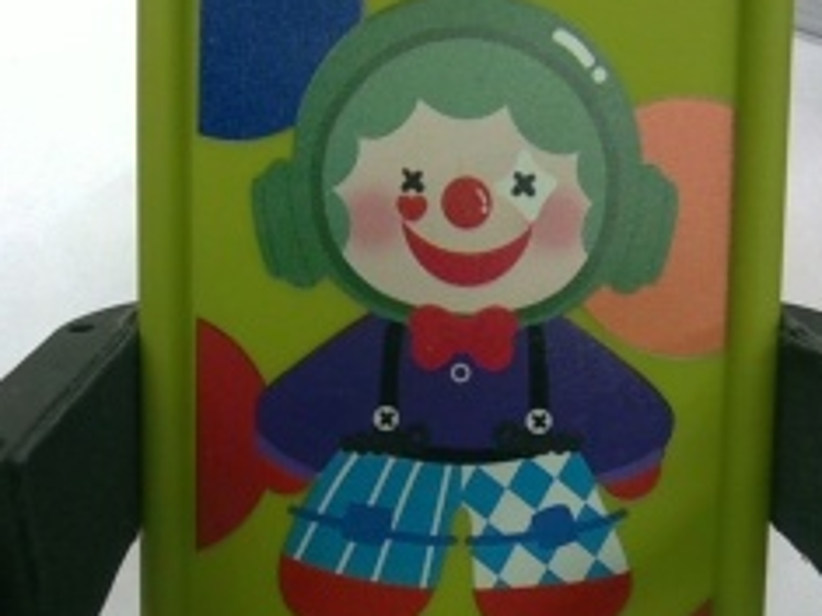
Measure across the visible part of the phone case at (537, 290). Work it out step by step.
Actual size ≈ 6.9 cm
Opposite edges: (141, 290), (778, 290)
Size in pixels = 778 − 141 = 637 px
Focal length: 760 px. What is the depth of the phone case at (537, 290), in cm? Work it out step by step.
Distance = focal length × actual size ÷ size in pixels = 760 × 6.9 ÷ 637 = 8.2 cm
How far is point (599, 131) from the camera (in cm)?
8.0
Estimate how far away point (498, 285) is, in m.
0.08
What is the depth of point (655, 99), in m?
0.08
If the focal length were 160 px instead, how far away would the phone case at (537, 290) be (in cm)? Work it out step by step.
Distance = focal length × actual size ÷ size in pixels = 160 × 6.9 ÷ 637 = 1.7 cm
